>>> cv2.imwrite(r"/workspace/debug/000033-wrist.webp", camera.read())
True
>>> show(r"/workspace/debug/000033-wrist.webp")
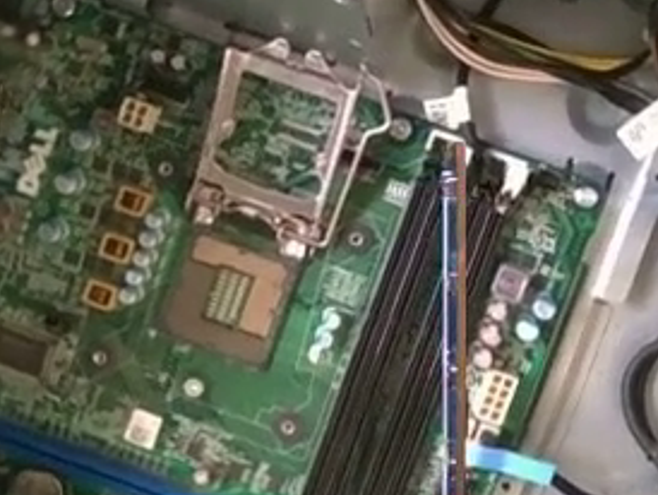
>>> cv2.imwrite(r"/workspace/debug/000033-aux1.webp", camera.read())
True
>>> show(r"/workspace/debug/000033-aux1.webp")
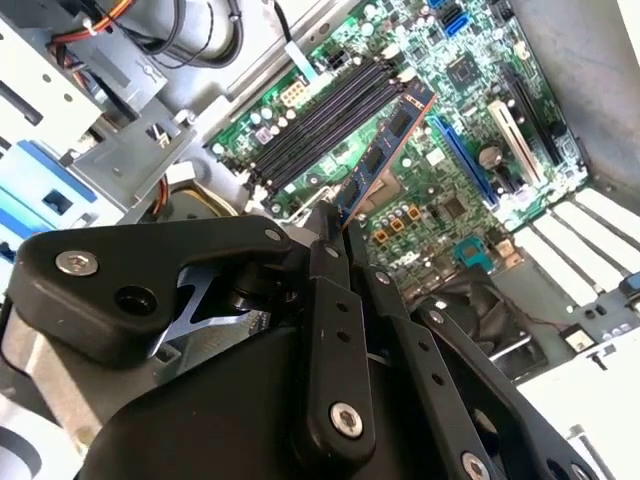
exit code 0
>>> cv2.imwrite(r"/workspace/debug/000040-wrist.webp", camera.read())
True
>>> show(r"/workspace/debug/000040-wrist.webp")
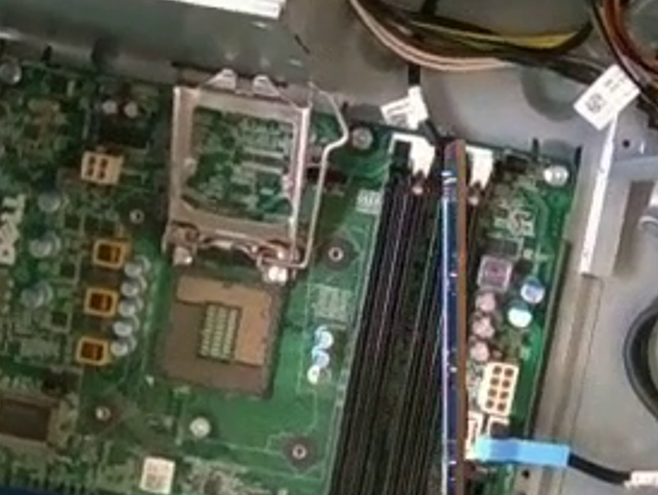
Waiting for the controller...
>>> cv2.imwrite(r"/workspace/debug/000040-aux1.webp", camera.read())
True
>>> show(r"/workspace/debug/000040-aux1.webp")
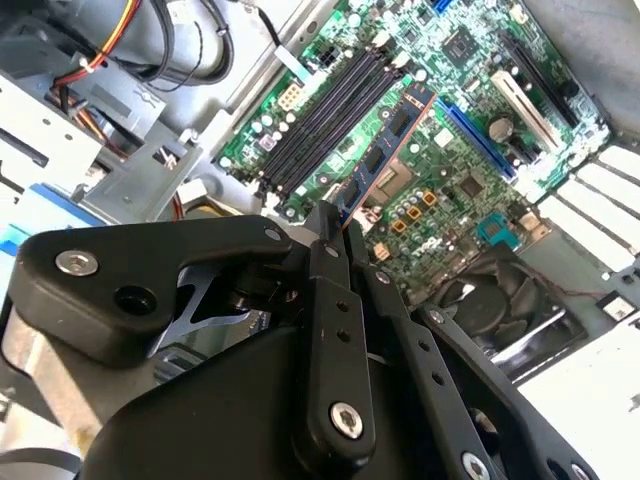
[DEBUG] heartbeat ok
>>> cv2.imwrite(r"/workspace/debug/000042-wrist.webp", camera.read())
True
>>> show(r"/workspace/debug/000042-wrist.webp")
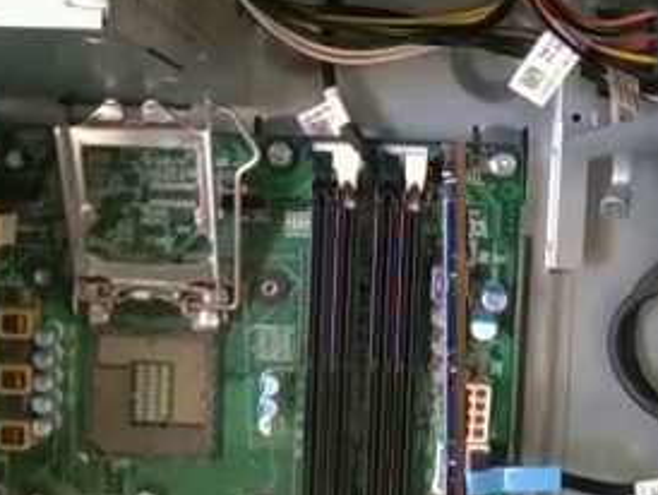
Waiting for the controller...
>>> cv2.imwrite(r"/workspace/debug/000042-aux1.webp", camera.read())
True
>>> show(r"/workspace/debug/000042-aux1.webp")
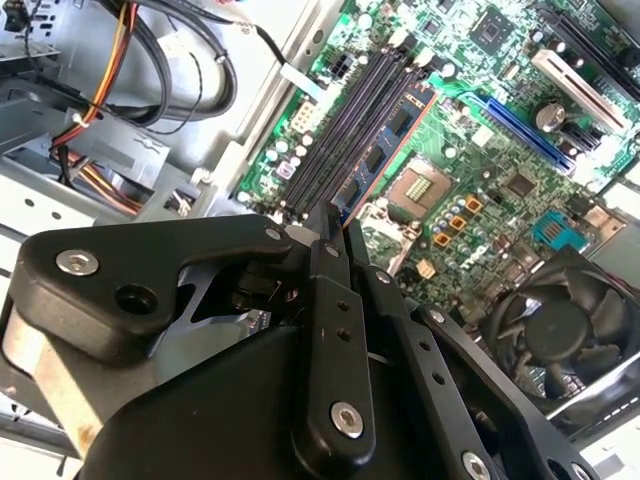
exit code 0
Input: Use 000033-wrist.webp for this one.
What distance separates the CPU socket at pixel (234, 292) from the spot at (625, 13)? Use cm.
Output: 18.0
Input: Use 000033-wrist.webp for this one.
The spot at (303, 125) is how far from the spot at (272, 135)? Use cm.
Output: 1.2
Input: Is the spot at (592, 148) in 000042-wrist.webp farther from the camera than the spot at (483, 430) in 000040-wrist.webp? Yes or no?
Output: No
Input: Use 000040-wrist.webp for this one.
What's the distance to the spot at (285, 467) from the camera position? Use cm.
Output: 35.9
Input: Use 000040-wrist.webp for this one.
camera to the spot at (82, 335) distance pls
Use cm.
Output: 36.2
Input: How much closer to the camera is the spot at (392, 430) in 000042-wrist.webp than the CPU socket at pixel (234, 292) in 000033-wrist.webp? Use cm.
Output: 5.0
